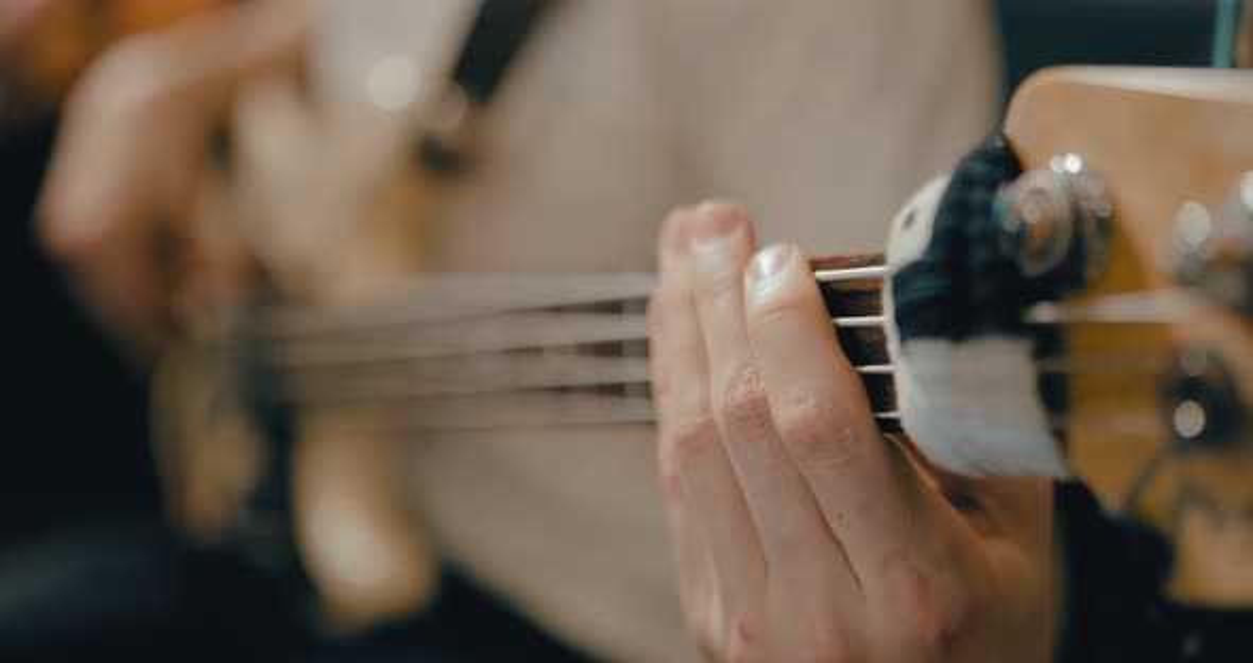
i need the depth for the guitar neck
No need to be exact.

0.37 m

